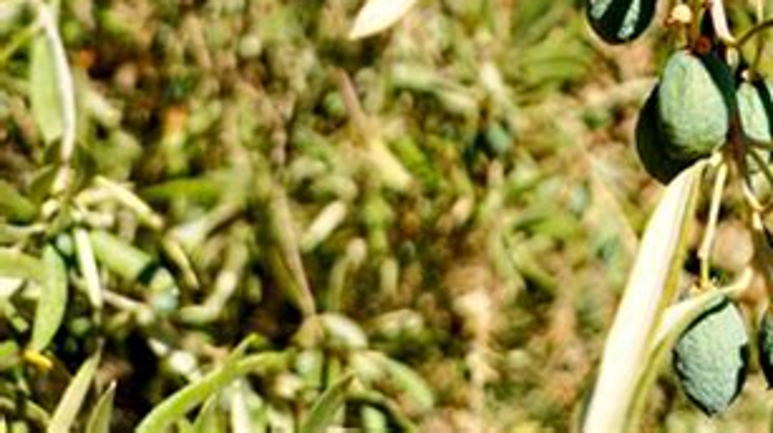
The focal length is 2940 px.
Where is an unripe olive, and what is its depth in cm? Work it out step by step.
Location: (713, 358)
Opposite edges: (703, 411), (723, 300)
Apparent size = √((723 − 703)² + (411 − 300)²) = 113 px
Actual size ≈ 1.9 cm
Depth = focal length × actual size ÷ apparent size = 2940 × 1.9 ÷ 113 = 49.4 cm
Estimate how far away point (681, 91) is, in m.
0.49
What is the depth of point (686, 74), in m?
0.49
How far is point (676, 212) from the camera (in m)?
0.49
